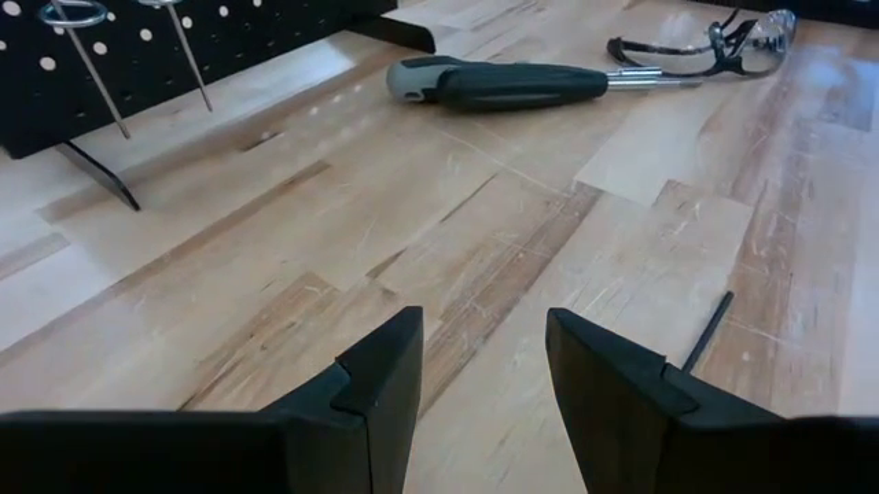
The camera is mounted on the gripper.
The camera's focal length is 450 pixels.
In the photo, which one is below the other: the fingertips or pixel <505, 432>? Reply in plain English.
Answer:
Pixel <505, 432> appears below the fingertips in the photo.
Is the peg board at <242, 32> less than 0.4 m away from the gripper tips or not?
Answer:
Yes.
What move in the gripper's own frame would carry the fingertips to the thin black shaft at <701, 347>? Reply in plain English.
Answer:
For the tool tip to get to the thin black shaft at <701, 347>, move it 0.090 m right, 0.039 m down and 0.053 m forward.
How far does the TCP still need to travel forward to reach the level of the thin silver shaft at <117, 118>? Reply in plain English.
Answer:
The forward distance from the fingertips along the gripper's axis to the thin silver shaft at <117, 118> is 0.176 m.
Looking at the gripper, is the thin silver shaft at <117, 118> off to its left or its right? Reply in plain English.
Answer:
To center on the thin silver shaft at <117, 118>, the arm must translate left.
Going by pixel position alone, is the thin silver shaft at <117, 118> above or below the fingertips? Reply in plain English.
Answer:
In the 2D image, the thin silver shaft at <117, 118> is above the fingertips.
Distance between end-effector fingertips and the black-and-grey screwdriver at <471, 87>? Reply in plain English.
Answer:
The black-and-grey screwdriver sits 0.214 m from the gripper's fingertips.
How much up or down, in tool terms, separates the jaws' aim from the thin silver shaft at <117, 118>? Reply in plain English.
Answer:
For the arm to point straight at the thin silver shaft at <117, 118>, its up/down shift in the gripper's own frame is 0.040 m up.
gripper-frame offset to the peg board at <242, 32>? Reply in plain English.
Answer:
In the end effector's own frame, reaching the peg board at <242, 32> takes a move of 0.147 m left, 0.093 m up and 0.235 m forward.
